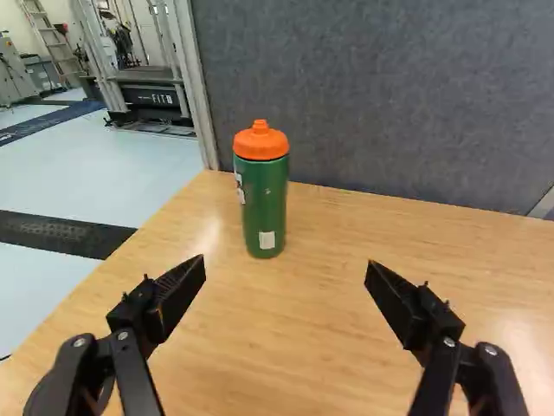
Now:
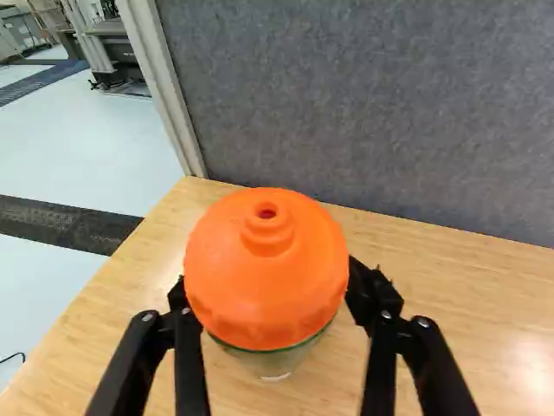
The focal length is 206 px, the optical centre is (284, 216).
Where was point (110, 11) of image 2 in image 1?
[123, 62]
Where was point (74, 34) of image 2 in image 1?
[94, 79]
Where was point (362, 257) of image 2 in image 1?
[324, 208]
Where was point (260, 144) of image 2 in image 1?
hidden
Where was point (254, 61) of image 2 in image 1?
[255, 92]
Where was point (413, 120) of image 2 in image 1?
[346, 122]
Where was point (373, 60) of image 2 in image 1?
[319, 90]
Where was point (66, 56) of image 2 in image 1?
[81, 98]
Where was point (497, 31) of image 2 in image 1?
[377, 72]
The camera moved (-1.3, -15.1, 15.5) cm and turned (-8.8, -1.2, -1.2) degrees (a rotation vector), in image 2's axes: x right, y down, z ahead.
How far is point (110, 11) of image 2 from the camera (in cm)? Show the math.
Match in image 1: (123, 62)
Lens distortion: too large to triangulate
Estimated depth ≈ 404.2 cm
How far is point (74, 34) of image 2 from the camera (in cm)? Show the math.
Match in image 1: (94, 79)
Lens distortion: too large to triangulate
Estimated depth ≈ 206.6 cm
